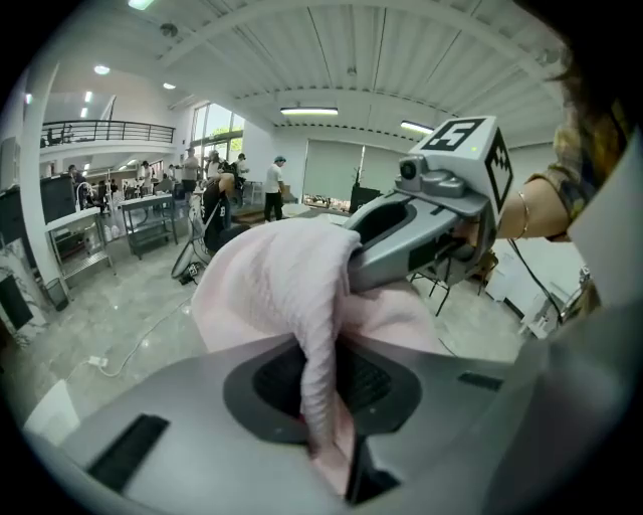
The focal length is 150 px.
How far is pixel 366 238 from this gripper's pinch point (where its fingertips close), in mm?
93

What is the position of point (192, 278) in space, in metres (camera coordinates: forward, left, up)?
(1.237, 1.254, -0.205)

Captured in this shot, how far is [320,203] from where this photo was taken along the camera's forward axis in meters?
4.587

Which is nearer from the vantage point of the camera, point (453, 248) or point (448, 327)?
point (453, 248)

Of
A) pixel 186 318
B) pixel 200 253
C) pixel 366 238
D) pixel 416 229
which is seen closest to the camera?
pixel 416 229

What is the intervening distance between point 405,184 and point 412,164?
0.82 inches

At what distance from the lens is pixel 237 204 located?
2677mm

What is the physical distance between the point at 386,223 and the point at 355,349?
12.5cm

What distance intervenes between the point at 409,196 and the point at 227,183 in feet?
4.977

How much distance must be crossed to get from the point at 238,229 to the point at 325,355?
1.632 meters

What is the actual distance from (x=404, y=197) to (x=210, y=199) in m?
1.630

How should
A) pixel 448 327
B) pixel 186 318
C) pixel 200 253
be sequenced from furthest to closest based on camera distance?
pixel 200 253, pixel 448 327, pixel 186 318

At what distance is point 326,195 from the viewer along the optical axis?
14.848ft

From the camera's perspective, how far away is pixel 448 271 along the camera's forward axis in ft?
0.403

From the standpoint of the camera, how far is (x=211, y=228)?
1294mm

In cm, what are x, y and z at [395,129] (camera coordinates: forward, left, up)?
(293.5, -194.5, 327.8)

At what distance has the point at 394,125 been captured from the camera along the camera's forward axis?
2.743 metres

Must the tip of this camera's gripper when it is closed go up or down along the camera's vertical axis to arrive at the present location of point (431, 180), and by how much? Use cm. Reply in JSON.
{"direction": "up", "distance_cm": 11.7}

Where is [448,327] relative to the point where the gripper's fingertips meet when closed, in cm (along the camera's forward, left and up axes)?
(97.8, -120.5, -60.3)

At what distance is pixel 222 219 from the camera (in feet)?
4.601

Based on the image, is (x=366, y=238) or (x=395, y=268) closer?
(x=395, y=268)

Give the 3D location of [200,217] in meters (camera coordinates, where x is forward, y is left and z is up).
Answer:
(1.207, 1.133, 0.380)

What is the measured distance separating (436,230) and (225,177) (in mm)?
1567

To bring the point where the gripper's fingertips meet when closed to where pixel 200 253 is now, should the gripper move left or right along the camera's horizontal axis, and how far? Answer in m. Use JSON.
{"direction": "left", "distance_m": 1.266}

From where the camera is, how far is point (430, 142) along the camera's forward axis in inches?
4.28

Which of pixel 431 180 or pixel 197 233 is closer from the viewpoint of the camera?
pixel 431 180

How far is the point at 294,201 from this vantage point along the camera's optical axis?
15.277 feet
